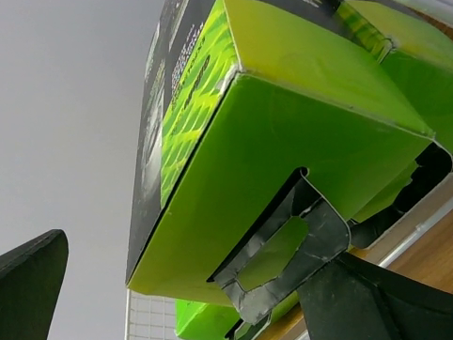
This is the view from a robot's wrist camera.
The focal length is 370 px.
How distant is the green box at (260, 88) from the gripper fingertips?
8.1 centimetres
